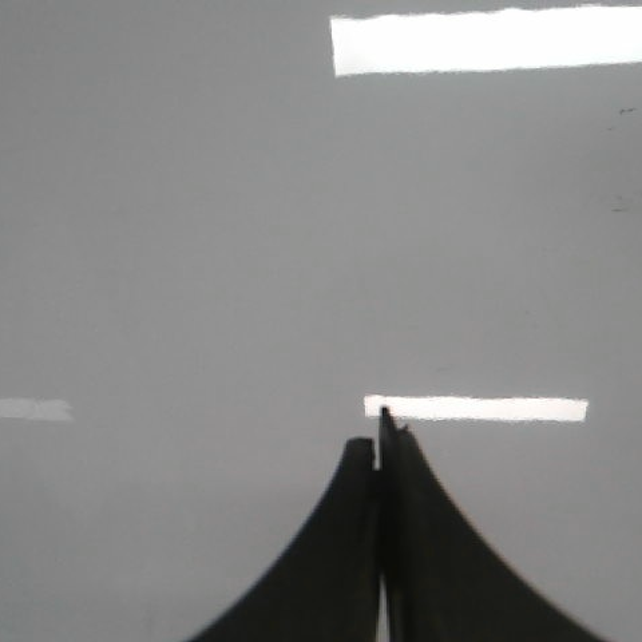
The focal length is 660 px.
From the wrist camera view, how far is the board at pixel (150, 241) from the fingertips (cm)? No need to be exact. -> ~29 centimeters
